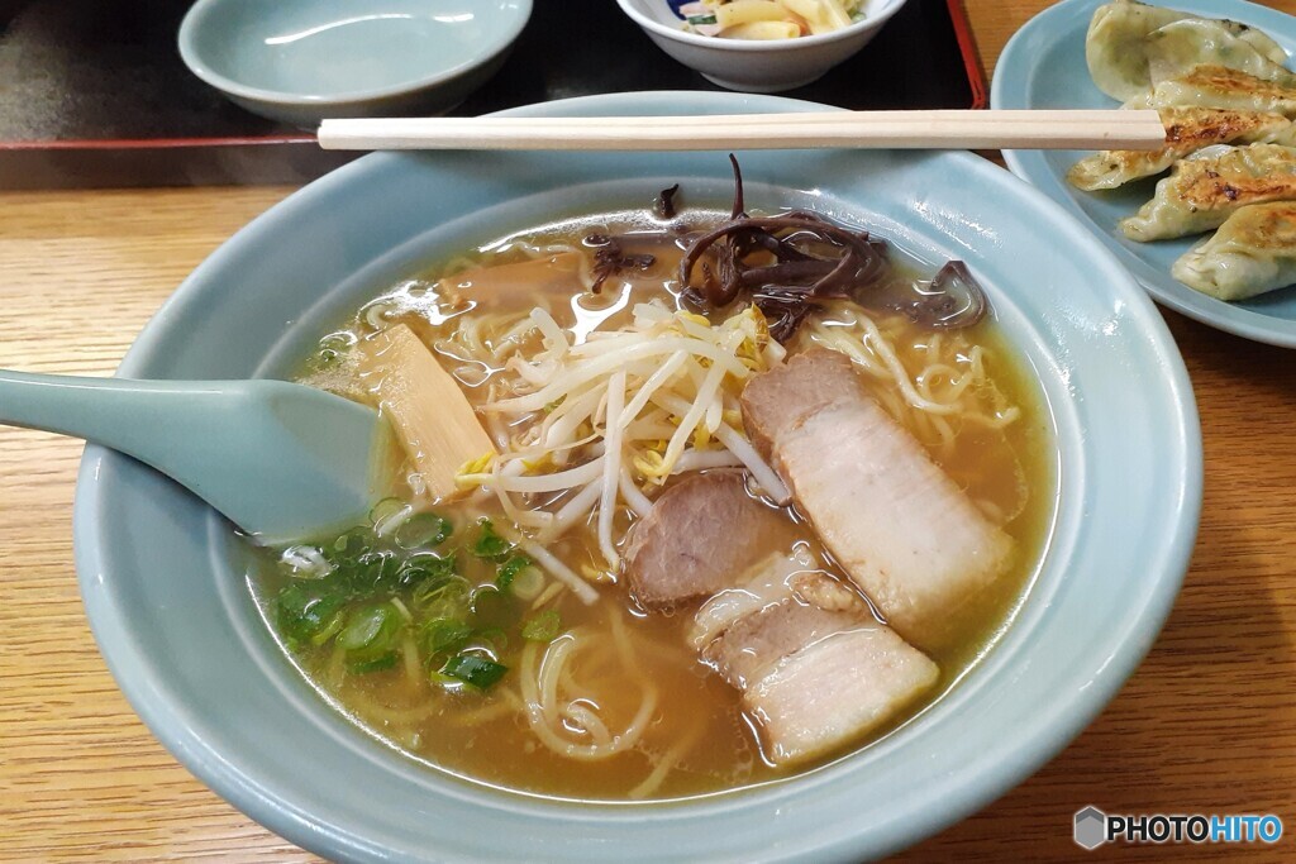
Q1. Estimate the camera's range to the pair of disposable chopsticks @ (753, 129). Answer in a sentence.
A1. From the viewpoint of this photo, the pair of disposable chopsticks @ (753, 129) is 250 millimeters away.

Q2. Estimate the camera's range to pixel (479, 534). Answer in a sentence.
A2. From the viewpoint of this photo, pixel (479, 534) is 232 millimeters away.

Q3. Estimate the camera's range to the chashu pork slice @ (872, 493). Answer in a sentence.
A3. From the viewpoint of this photo, the chashu pork slice @ (872, 493) is 223 millimeters away.

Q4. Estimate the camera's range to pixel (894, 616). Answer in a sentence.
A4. From the viewpoint of this photo, pixel (894, 616) is 210 millimeters away.

